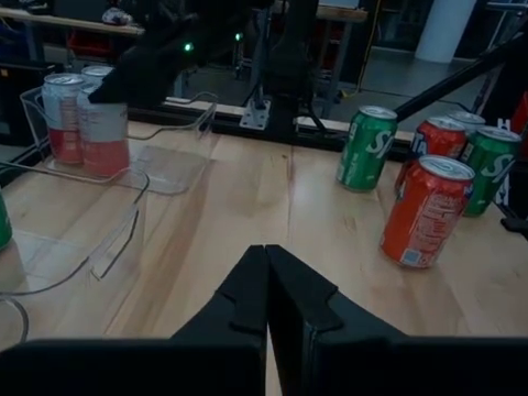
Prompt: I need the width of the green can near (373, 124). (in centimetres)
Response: 5.9cm

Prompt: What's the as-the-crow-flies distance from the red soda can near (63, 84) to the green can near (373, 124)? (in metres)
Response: 0.440m

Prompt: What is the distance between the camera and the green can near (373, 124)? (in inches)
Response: 20.0in

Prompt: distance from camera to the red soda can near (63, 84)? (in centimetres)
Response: 49.2cm

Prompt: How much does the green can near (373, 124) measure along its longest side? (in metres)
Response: 0.130m

